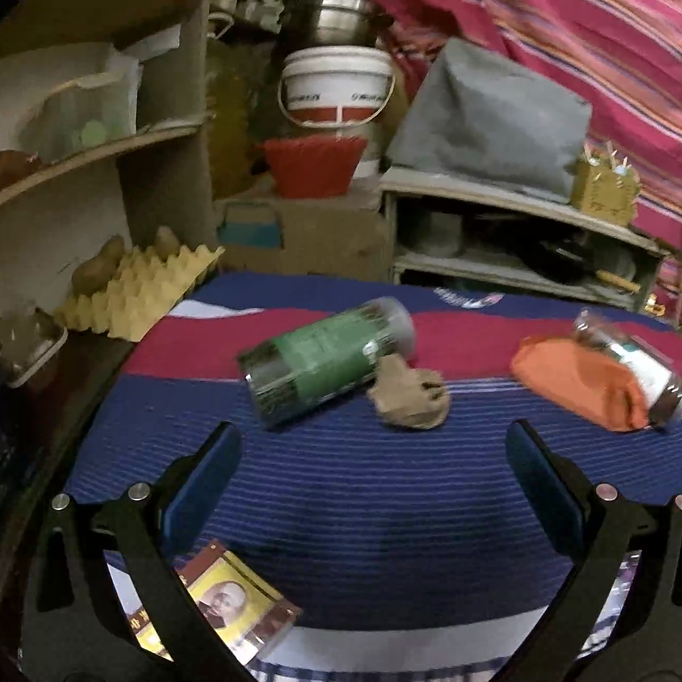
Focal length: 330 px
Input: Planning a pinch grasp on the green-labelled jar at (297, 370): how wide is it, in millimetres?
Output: 53 mm.
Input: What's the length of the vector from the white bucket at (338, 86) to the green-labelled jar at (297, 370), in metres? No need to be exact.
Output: 0.75 m.
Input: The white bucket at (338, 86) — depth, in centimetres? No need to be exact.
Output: 62 cm.
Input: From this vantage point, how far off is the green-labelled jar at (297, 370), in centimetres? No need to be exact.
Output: 20 cm.
